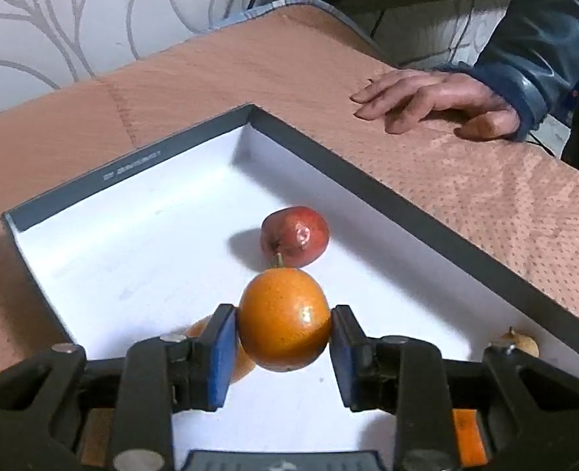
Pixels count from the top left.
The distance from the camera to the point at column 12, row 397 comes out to 8 cm.
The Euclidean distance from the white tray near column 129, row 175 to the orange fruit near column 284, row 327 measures 17 cm.
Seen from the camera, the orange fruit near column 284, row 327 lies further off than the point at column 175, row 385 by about 4 cm.
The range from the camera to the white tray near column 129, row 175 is 27 cm.
